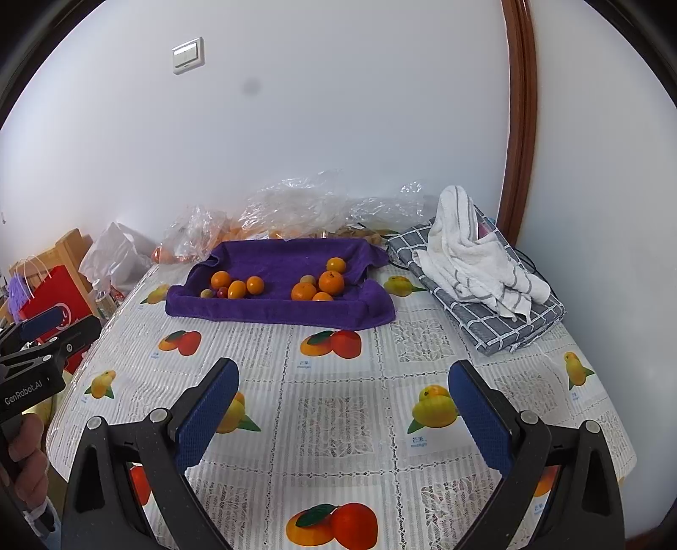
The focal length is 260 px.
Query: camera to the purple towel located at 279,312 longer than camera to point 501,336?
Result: yes
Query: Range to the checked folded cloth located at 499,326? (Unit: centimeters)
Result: 32.1 cm
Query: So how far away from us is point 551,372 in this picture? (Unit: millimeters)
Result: 270 mm
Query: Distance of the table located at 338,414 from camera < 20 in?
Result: yes
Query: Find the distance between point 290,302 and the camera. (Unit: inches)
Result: 14.6 in
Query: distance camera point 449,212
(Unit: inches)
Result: 16.7 in
